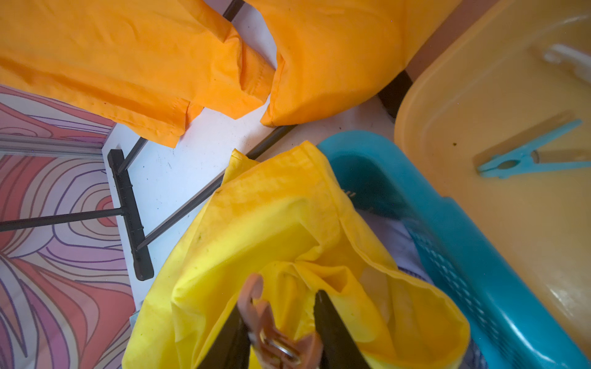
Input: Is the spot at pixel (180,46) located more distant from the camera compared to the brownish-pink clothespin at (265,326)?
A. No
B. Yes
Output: B
